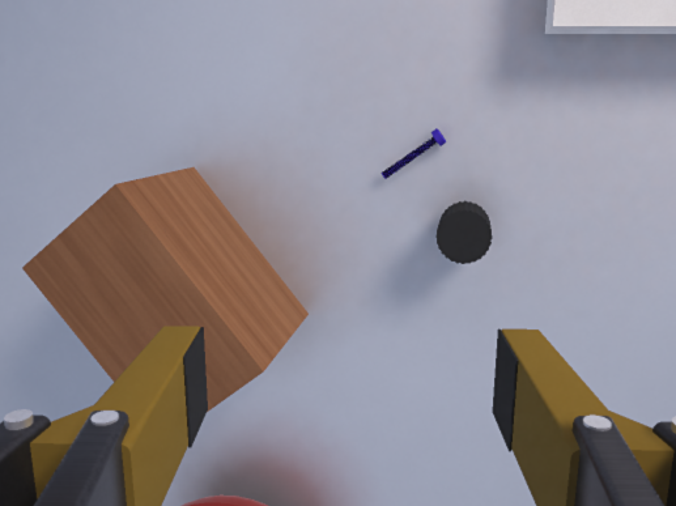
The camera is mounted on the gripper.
Weighing the block @ (168, 277) against the bolt @ (415, 153) for camera distance, the nearer is the block.
A string stretched from the bolt @ (415, 153) to the cap @ (464, 233) would measure 4.5 cm.
Going straight from the spot at pixel (365, 141) to the block @ (168, 277) covers 11.0 cm.
The cap @ (464, 233) has a depth from the camera of 27.7 cm.
Judging by eye, the spot at pixel (655, 327) is 29.7 cm from the camera.
